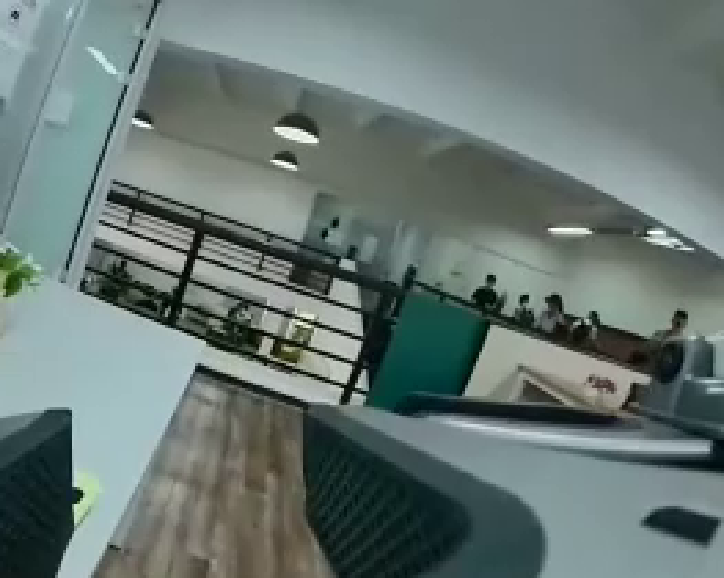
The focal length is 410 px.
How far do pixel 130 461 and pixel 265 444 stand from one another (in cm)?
191.9

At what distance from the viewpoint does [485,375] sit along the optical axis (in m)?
2.809

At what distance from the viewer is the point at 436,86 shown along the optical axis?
8.789 feet

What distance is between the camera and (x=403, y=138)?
4.128 metres

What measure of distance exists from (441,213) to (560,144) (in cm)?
152.8

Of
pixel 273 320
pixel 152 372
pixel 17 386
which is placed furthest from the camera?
pixel 273 320

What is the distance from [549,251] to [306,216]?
259.6 centimetres

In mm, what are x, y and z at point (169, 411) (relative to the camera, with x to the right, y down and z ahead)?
(-317, 225, 668)

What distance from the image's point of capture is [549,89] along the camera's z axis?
2862mm

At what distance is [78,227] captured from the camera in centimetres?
217.0

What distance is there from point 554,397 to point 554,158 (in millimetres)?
1552

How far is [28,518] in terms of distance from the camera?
6.2 centimetres

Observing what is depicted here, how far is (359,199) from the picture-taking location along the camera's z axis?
413.7 cm

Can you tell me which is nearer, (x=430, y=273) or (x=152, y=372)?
(x=152, y=372)

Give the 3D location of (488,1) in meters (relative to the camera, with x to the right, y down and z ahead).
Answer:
(1.034, -1.930, 2.658)

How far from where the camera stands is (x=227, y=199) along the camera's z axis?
153.21 inches

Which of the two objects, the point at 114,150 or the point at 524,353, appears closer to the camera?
the point at 114,150

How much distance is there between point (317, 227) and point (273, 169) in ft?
2.364

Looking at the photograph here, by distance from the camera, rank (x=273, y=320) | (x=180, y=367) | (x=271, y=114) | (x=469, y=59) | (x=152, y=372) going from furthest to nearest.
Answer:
(x=271, y=114) → (x=273, y=320) → (x=469, y=59) → (x=180, y=367) → (x=152, y=372)

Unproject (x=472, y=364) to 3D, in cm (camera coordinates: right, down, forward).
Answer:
(70.3, 47.9, 282.2)

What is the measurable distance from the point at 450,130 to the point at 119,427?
275.7 cm

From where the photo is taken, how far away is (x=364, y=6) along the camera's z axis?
2.484 metres

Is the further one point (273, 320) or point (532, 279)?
point (532, 279)
